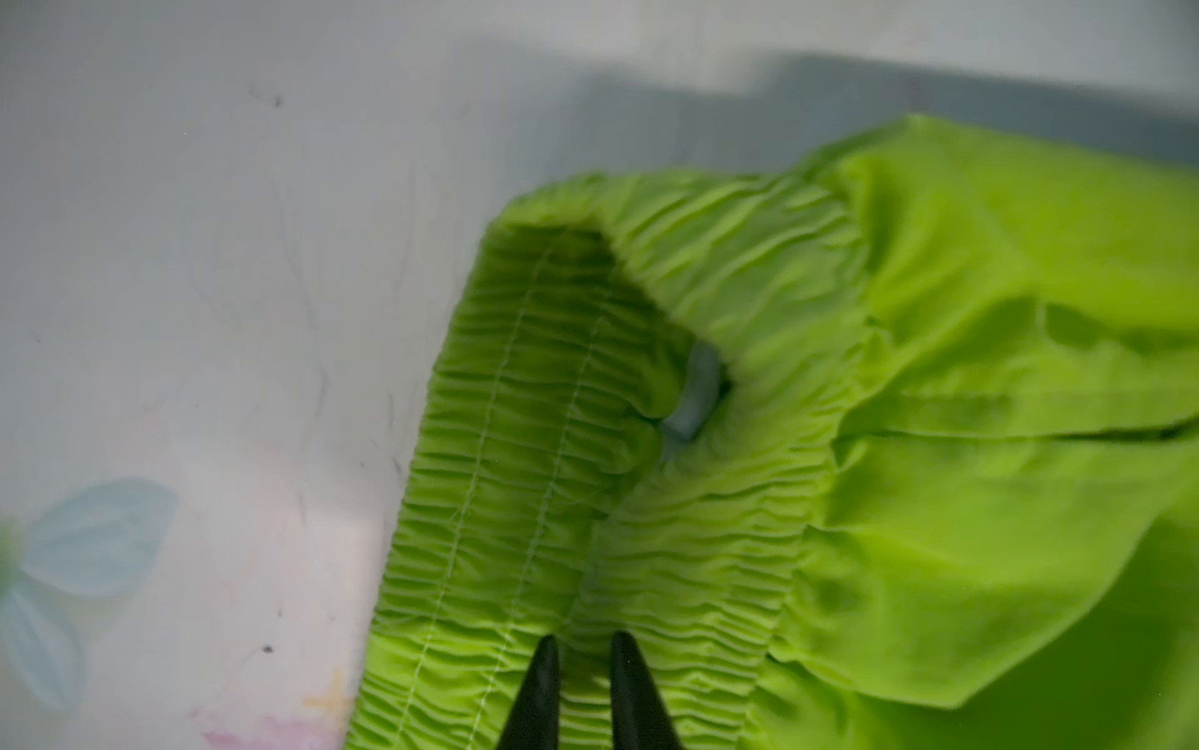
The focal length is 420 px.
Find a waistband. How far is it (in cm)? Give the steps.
Position in the image: (519, 486)
Opposite edges: (423, 422), (807, 515)
Span in pixels = √((807 − 423)² + (515 − 422)²) = 395 px
True span ≈ 9.2 cm
Depth = focal length × true span ÷ span in pixels = 420 × 9.2 ÷ 395 = 9.8 cm
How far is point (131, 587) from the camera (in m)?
0.133
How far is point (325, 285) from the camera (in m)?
0.120
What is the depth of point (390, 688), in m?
0.111
